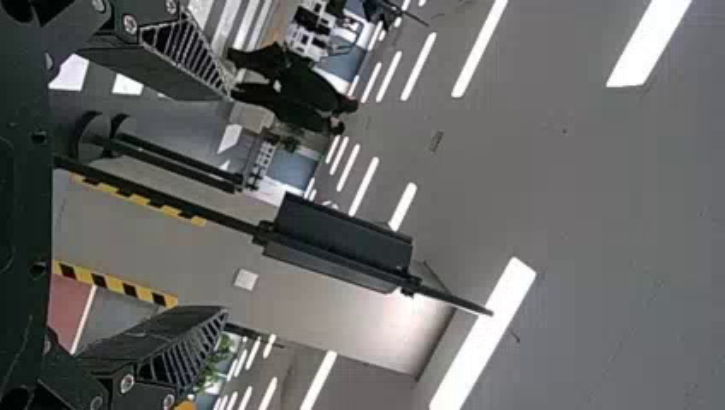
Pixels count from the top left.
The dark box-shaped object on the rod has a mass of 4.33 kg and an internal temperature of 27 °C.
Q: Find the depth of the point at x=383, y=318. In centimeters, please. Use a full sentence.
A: The depth of the point at x=383, y=318 is 267cm.
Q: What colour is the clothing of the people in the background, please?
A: Black
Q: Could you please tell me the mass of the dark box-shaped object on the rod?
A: 4.33 kg
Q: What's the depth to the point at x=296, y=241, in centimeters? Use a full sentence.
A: The camera is separated from the point at x=296, y=241 by 169cm.
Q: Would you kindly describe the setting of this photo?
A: It is a large indoor space with long strip lights on the ceiling.
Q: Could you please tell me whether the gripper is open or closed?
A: It is open.
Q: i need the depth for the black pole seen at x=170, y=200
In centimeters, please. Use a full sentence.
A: In this image, the depth of the black pole seen at x=170, y=200 is roughly 158cm.
